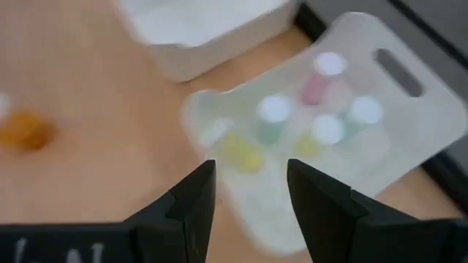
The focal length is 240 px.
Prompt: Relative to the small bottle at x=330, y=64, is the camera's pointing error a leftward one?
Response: Yes

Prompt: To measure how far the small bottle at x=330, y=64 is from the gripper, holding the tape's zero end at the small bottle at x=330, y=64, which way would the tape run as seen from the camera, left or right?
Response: Left

